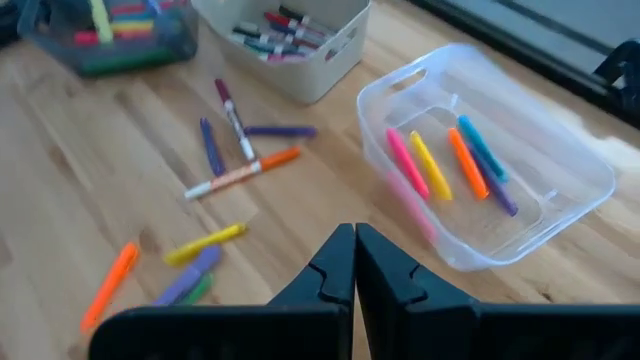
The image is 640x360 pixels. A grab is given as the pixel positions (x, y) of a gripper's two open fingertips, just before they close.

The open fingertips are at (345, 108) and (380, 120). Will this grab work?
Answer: Yes

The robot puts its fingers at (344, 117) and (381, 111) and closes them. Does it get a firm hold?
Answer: No

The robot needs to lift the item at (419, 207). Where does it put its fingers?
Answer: [[345, 140], [398, 146]]

